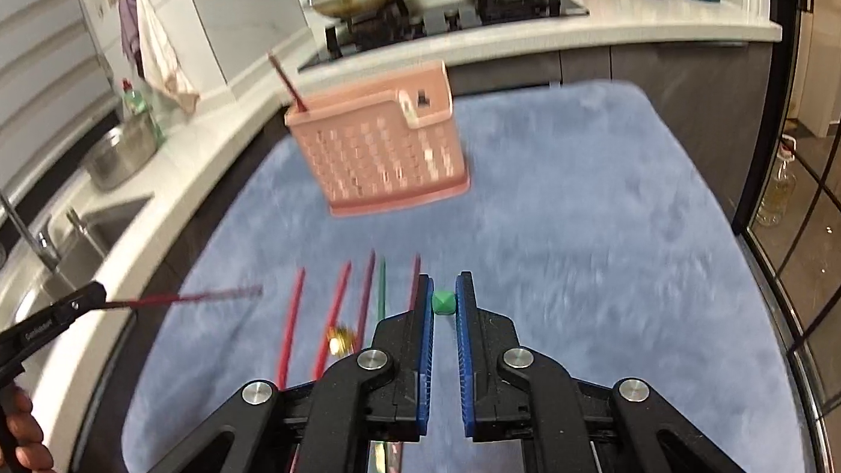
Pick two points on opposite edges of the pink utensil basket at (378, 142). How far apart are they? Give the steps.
True size ≈ 16.1 cm
Edge pixels: (361, 81), (393, 209)
Size in pixels = √((393 − 361)² + (209 − 81)²) = 132 px
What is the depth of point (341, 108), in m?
0.371
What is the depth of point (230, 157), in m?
0.652
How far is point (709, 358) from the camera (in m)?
0.221
